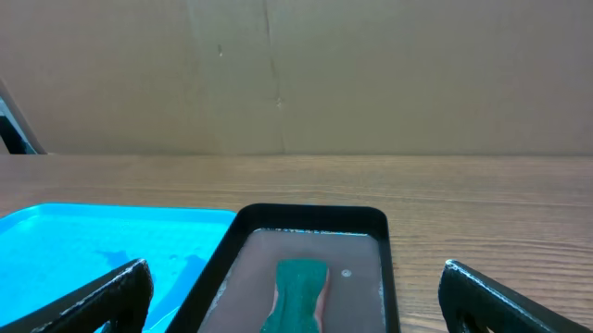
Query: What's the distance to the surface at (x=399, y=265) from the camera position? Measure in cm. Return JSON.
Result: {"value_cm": 33.6}
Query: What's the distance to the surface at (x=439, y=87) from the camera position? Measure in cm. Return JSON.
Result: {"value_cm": 52.7}
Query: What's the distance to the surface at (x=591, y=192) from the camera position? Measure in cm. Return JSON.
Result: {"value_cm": 42.7}
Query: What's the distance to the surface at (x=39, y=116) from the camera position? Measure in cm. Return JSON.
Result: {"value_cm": 81.3}
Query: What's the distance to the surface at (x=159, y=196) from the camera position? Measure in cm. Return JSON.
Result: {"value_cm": 53.5}
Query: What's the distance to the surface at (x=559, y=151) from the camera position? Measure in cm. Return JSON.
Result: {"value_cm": 53.4}
